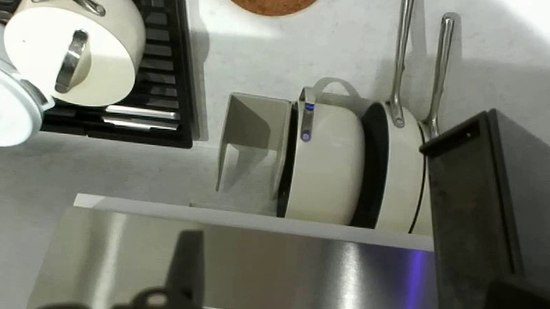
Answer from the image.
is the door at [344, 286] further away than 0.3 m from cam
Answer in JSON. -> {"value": true}
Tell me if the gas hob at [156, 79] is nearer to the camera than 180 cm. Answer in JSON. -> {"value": true}
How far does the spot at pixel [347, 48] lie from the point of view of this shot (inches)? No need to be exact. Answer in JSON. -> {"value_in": 37}
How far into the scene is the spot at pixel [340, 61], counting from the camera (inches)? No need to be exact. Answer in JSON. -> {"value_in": 38}
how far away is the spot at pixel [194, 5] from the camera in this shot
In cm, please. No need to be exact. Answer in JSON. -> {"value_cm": 89}
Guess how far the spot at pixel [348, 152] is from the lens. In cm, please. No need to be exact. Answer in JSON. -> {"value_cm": 91}
